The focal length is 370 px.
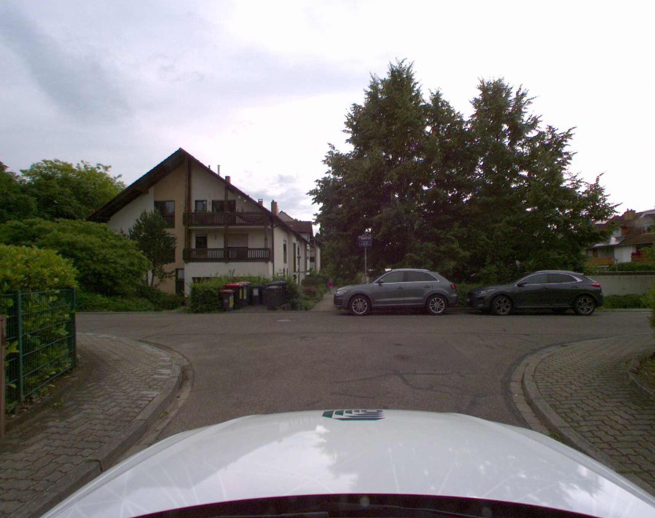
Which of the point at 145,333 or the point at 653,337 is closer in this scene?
the point at 653,337

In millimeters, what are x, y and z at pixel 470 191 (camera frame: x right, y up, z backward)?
(6590, 3054, -16661)

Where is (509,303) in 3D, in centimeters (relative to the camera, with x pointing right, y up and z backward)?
(602, -144, -1181)

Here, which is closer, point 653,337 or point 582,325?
point 653,337

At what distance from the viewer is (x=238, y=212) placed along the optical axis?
96.8ft

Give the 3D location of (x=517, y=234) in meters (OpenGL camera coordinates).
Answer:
(8.66, 1.09, -16.30)

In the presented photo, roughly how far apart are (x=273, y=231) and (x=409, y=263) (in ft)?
53.7

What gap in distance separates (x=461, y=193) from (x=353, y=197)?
5230 mm

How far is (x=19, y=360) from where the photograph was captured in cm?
366

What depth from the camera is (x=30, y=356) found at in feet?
12.8

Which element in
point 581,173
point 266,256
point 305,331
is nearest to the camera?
point 305,331

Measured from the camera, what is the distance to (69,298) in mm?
5006

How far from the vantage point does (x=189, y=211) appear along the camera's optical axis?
30466 millimetres

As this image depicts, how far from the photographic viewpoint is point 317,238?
7380cm

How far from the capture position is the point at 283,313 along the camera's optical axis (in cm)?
1372

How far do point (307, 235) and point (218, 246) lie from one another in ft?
76.7

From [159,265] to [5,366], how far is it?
78.1 ft

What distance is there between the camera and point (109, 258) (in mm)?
18103

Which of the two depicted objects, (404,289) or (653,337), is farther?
(404,289)

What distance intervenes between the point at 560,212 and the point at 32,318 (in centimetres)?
1916

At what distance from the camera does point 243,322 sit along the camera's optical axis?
1121 cm

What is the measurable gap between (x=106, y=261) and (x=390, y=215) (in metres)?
13.5

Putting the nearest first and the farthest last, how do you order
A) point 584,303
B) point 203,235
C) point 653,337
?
point 653,337 → point 584,303 → point 203,235
